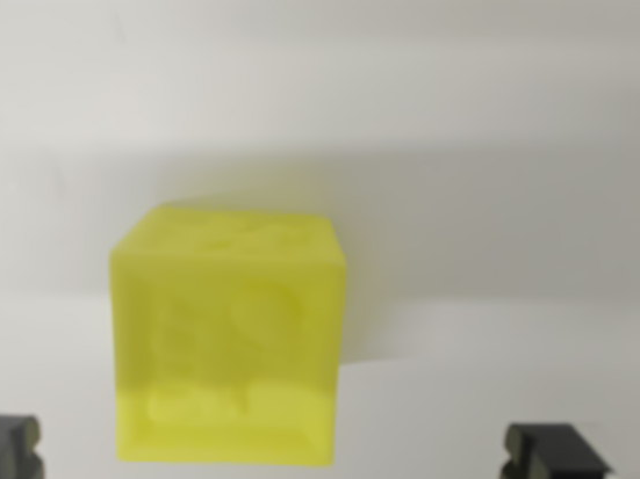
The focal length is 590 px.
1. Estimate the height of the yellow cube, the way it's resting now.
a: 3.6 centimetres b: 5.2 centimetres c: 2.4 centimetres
b: 5.2 centimetres
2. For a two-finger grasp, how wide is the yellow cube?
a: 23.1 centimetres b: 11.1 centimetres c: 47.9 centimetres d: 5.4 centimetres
d: 5.4 centimetres
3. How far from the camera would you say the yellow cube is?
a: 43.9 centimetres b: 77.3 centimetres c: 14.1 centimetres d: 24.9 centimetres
c: 14.1 centimetres
